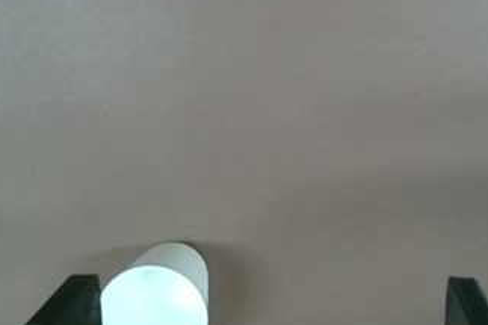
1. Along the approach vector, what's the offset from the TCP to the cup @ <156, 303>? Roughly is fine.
It's 22 cm.
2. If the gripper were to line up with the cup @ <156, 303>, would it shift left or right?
My answer: left.
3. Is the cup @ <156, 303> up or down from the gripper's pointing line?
The gripper should go down.
